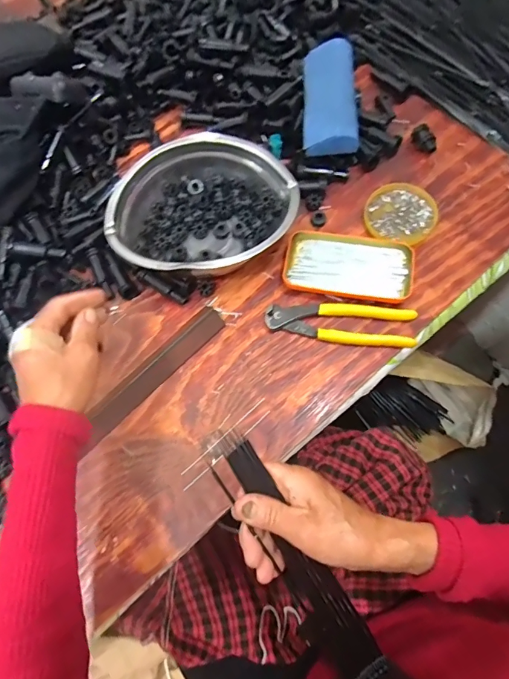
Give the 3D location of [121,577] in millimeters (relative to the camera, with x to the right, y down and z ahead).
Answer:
(-132, 236, 410)

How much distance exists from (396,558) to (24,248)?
1.645 feet

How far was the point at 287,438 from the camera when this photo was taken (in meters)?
0.452

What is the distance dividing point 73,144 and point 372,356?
48.0 cm

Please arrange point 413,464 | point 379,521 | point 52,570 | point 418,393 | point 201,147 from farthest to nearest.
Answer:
point 418,393, point 413,464, point 201,147, point 379,521, point 52,570

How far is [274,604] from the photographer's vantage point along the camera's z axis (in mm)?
541

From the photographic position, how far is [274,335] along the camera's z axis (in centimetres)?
49.8

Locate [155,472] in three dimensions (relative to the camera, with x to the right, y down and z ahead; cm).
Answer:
(-10.6, 14.1, 44.4)

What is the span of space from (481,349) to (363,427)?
470mm

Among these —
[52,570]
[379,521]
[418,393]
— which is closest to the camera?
[52,570]

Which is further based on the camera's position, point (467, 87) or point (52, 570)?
point (467, 87)

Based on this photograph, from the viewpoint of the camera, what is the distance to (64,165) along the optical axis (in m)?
0.573

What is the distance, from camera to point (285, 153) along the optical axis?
593 millimetres

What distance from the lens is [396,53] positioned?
64.8cm

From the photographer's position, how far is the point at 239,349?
489 mm

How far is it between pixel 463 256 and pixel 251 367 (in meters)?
0.289

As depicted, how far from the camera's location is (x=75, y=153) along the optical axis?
1.921ft

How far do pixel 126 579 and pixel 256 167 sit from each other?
1.562ft

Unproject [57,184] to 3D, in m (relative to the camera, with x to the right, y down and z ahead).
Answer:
(-0.257, -0.201, 0.556)

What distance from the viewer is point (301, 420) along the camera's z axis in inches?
18.09

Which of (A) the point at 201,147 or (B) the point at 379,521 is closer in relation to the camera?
(B) the point at 379,521

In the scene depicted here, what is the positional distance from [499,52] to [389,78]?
0.458 feet

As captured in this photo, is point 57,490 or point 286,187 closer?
point 57,490
